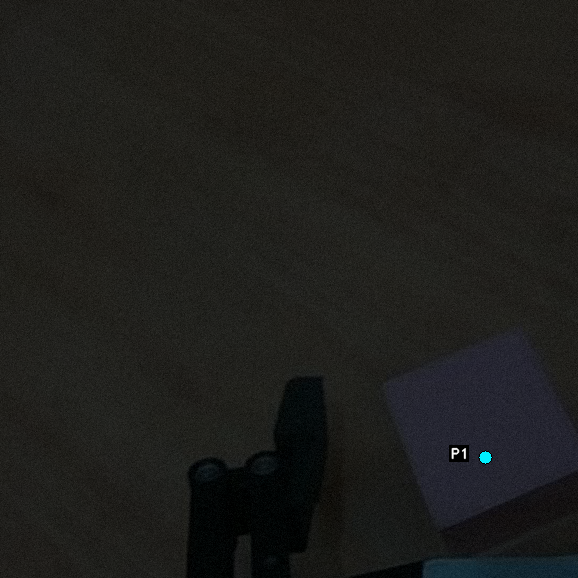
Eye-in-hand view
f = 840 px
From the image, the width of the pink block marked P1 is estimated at 1.2 inches.
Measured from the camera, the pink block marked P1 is 6.0 inches away.
